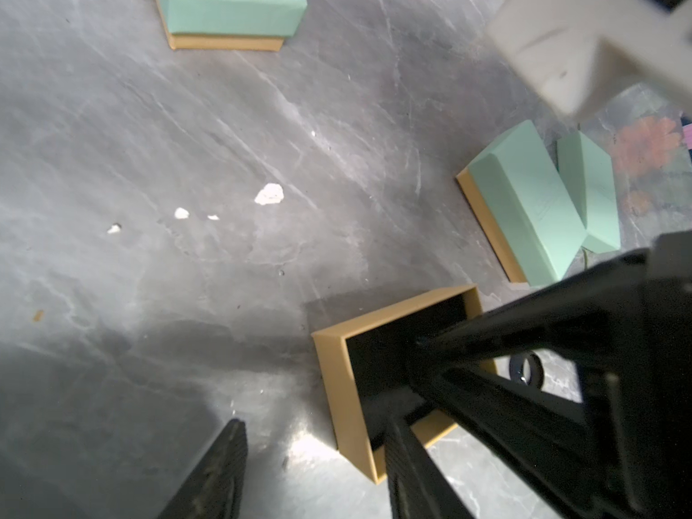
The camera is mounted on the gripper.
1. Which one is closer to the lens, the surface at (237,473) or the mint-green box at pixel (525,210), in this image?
The surface at (237,473) is closer to the camera.
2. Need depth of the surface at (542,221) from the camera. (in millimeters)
The surface at (542,221) sits about 181 mm away.
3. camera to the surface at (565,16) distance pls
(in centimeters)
It's about 6.9 cm away.
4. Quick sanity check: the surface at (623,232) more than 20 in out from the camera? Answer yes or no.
no
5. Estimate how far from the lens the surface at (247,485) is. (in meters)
0.104 m, roughly.
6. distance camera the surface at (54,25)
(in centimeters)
Estimated at 9.5 cm.
